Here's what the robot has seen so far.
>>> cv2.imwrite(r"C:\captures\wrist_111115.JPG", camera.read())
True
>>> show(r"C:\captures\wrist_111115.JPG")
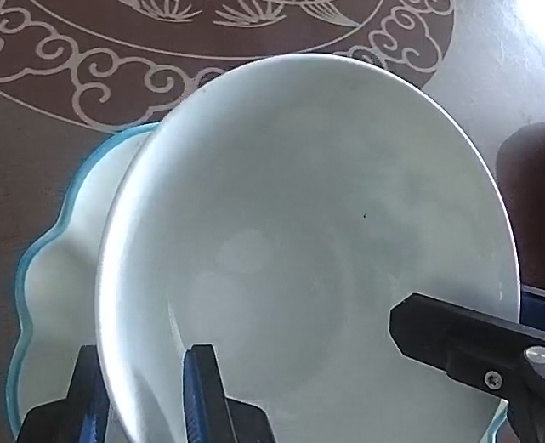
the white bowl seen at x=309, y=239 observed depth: 15.0 cm
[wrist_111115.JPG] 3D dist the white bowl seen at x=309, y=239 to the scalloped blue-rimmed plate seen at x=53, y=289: 7.5 cm
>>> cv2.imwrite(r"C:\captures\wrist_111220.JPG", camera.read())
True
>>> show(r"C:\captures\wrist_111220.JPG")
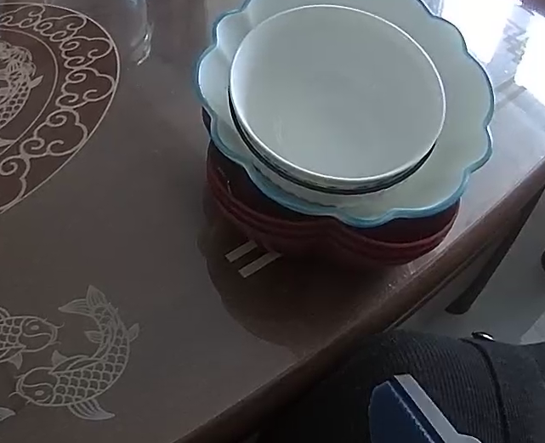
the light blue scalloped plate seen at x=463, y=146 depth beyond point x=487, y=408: 4.4 cm
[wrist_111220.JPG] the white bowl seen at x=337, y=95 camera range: 27.2 cm
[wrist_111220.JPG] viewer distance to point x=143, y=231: 31.7 cm
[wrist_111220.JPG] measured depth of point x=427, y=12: 31.4 cm
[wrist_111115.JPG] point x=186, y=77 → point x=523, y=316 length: 17.9 cm
